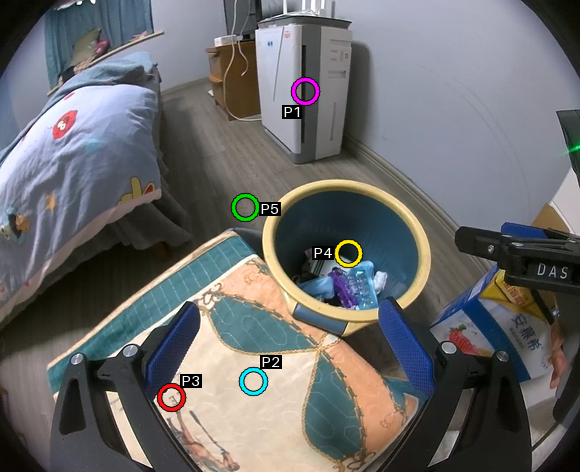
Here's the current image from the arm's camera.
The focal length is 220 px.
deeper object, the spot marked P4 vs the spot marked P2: The spot marked P4.
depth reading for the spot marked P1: 63.4 cm.
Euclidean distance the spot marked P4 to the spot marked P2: 36.4 cm.
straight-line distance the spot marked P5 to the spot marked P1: 45.2 cm.
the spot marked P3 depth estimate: 20.5 cm.
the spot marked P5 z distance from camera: 72.6 cm.
